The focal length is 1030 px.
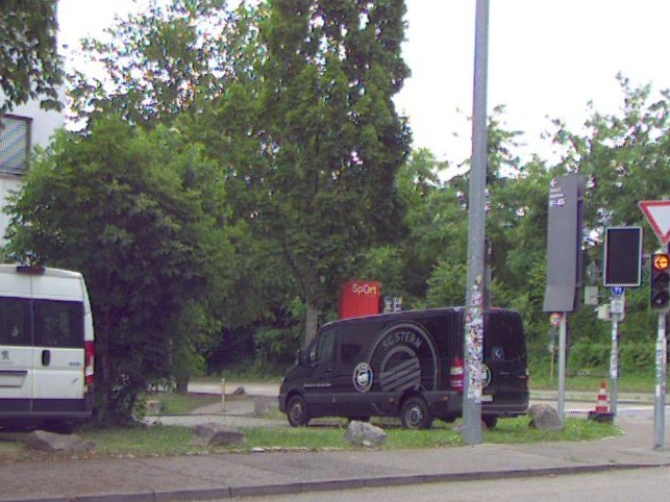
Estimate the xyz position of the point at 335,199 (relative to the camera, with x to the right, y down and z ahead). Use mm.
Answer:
(-93, -1246, 27310)

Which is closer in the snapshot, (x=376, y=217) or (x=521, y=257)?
(x=376, y=217)

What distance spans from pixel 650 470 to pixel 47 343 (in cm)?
852

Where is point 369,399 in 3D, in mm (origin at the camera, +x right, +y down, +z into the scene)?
(662, 2876, 20950)

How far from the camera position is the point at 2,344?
13670 mm

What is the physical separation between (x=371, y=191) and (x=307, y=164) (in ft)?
8.61

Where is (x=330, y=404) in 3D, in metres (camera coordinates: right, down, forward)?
(-0.12, 3.14, 21.94)

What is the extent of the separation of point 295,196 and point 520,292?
27.6 meters

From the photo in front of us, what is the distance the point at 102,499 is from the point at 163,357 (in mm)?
8691

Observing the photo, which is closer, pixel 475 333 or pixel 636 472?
pixel 636 472

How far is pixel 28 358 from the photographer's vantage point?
14.0 meters

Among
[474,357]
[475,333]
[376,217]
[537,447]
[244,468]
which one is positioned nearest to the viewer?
[244,468]

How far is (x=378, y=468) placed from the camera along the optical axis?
12965 mm

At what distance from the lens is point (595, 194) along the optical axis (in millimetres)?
56150

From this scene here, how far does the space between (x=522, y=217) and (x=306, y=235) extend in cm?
2947

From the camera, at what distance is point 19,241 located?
59.2ft

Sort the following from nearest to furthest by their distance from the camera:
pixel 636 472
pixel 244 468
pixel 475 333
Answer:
pixel 244 468 < pixel 636 472 < pixel 475 333

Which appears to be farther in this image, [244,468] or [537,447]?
[537,447]

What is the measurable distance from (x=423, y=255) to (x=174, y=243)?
164ft

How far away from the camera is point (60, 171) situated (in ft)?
62.8

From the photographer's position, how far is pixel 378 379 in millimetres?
20626

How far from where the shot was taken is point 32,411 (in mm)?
13928

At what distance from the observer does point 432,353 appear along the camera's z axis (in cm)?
1969
